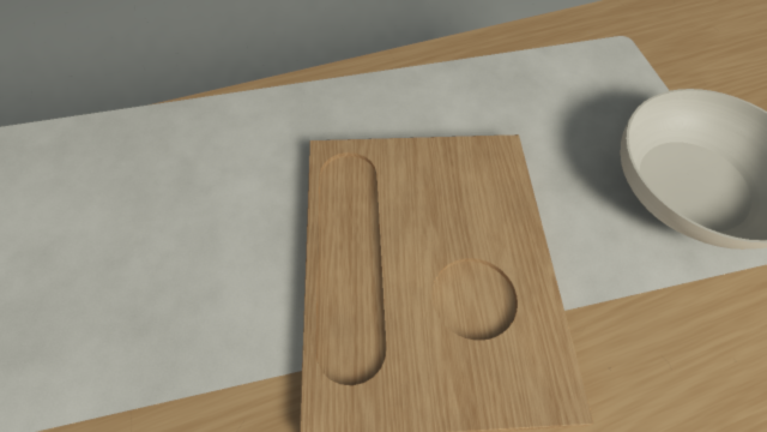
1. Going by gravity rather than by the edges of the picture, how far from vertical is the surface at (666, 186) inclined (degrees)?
90
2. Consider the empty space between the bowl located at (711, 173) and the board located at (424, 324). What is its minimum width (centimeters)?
6
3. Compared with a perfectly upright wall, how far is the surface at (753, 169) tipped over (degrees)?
58
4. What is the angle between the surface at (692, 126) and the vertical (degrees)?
52
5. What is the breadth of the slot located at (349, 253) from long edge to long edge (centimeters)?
4
